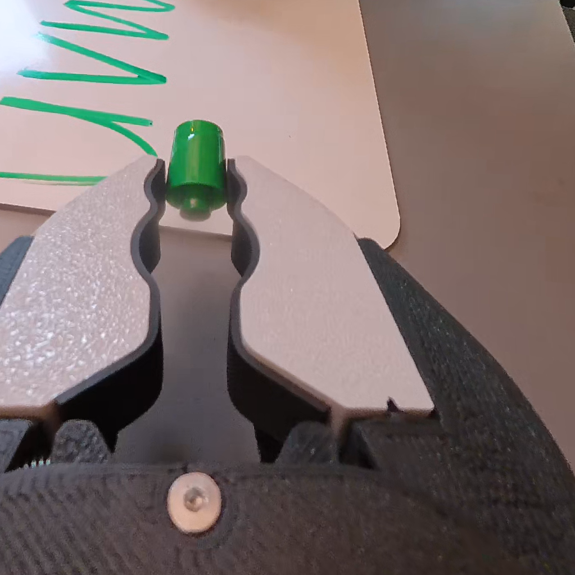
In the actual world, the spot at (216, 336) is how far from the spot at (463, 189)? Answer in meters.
0.140 meters

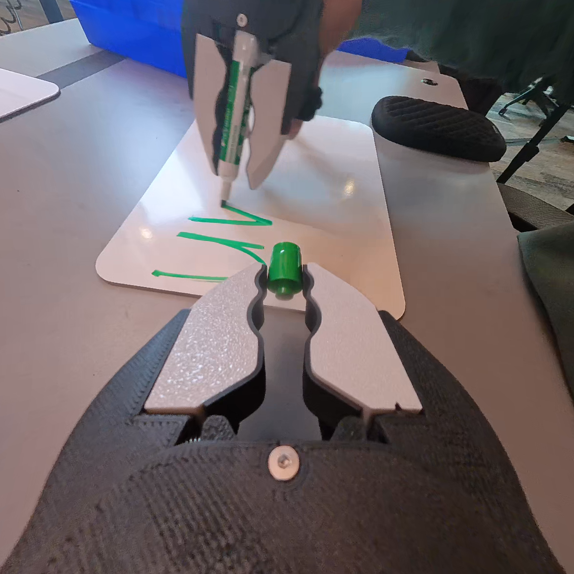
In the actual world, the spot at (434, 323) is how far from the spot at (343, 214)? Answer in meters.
0.126 meters

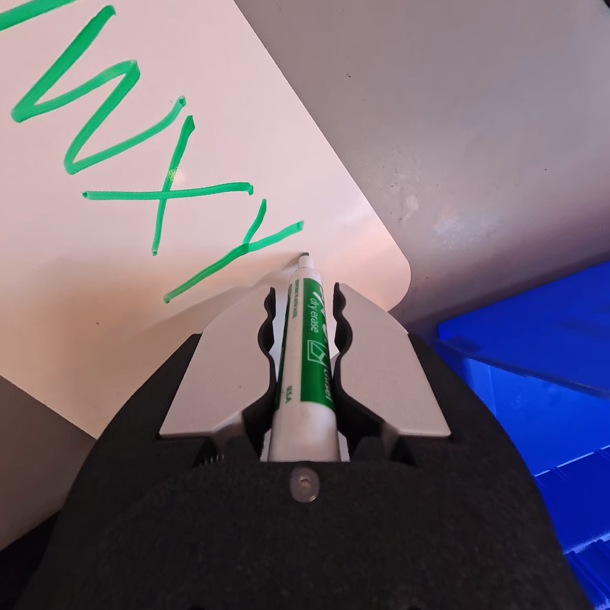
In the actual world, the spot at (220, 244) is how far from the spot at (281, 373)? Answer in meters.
0.098 meters

